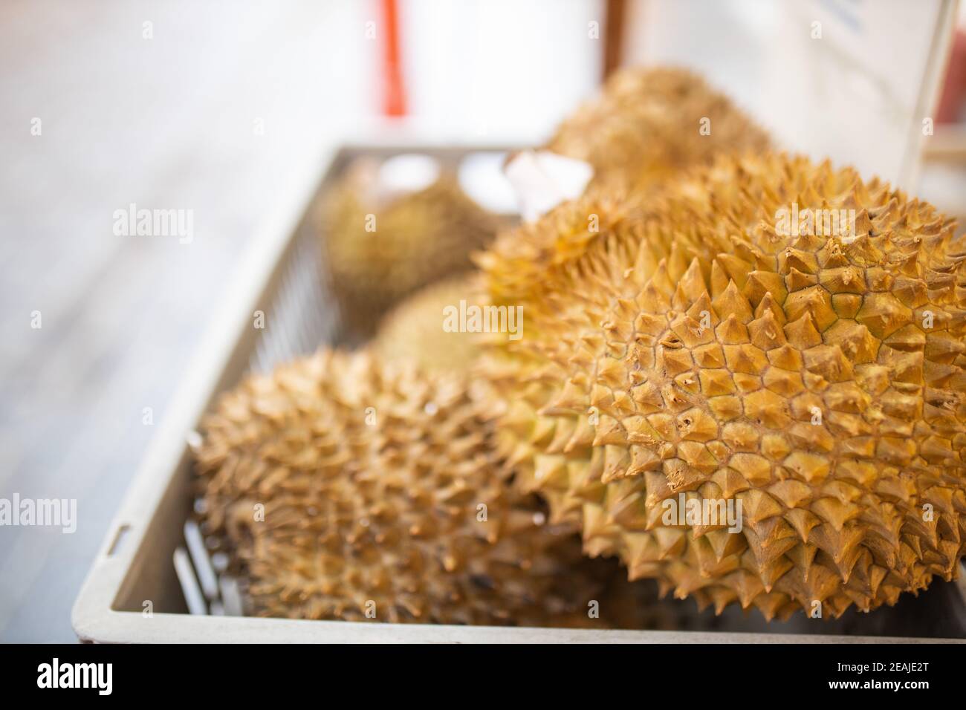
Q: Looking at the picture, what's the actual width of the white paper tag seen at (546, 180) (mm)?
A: 59
